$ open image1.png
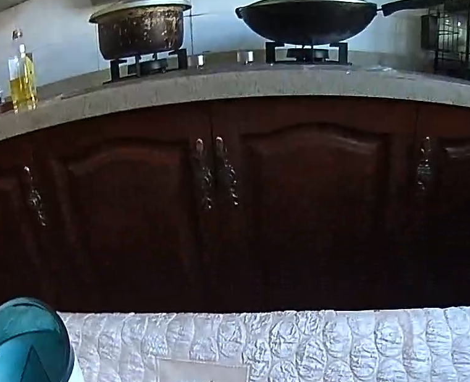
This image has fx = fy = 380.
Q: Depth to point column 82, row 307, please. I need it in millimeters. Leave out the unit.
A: 898
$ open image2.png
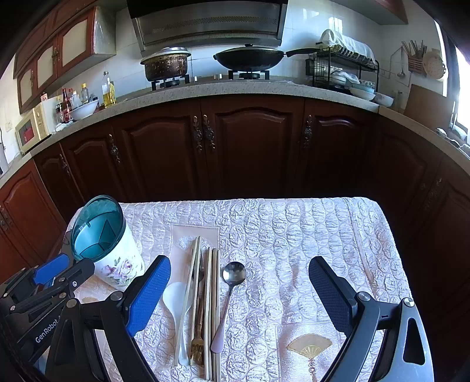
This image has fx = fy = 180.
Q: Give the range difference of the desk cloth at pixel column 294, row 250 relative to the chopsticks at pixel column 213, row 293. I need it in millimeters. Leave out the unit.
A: 58
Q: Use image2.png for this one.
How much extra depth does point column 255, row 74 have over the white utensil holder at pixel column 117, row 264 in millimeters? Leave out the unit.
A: 486
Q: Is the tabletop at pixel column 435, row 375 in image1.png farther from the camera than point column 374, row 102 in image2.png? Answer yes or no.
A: No.
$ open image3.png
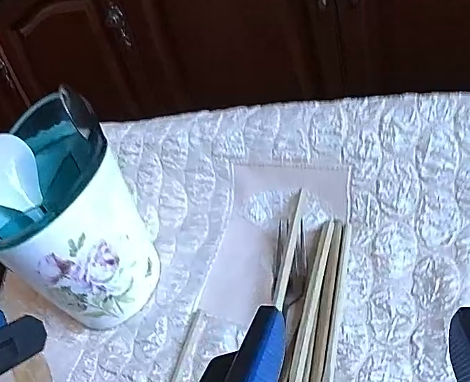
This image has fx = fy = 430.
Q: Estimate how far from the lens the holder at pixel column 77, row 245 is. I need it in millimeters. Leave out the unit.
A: 263
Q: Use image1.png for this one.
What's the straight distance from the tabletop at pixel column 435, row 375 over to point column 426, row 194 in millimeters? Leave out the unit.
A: 510
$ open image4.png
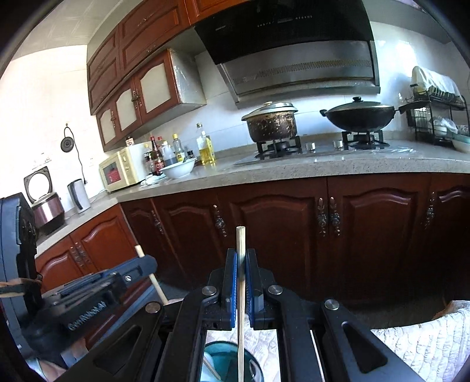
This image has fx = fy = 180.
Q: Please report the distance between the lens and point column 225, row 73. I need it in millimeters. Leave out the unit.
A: 811
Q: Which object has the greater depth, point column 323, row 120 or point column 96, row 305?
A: point column 323, row 120
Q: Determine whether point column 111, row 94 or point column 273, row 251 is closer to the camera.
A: point column 273, row 251
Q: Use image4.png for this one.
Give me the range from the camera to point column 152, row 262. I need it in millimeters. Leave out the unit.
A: 160
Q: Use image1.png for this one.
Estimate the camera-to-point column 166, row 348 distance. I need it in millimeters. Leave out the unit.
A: 377
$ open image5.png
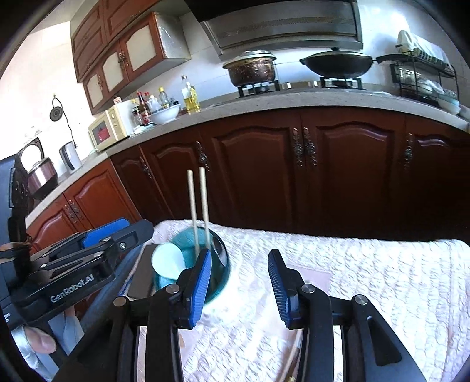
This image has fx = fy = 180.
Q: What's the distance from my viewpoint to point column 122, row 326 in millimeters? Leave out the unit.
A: 50
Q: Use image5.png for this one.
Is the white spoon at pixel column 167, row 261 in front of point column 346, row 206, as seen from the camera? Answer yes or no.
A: Yes.
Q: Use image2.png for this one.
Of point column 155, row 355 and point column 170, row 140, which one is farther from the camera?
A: point column 170, row 140
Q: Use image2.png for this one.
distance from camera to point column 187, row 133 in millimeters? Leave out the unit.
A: 651
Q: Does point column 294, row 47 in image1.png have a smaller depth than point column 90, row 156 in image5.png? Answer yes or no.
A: Yes.
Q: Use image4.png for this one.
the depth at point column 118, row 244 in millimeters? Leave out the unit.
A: 1006
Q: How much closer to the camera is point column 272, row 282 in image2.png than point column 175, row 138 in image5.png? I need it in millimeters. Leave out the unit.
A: 448
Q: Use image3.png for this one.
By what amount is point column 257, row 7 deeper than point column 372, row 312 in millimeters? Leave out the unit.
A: 454
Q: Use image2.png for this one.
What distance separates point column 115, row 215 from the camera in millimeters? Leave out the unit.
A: 270
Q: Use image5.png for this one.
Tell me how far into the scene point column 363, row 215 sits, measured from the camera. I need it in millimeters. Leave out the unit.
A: 644
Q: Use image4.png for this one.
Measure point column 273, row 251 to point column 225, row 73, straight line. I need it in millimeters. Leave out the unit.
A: 963
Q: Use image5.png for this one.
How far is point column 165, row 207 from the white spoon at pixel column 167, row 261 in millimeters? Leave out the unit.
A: 895
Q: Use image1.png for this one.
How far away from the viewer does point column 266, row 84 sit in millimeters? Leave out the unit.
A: 674
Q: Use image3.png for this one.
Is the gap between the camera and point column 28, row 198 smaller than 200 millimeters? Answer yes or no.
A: No.
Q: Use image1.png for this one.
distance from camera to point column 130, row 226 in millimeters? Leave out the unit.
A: 811
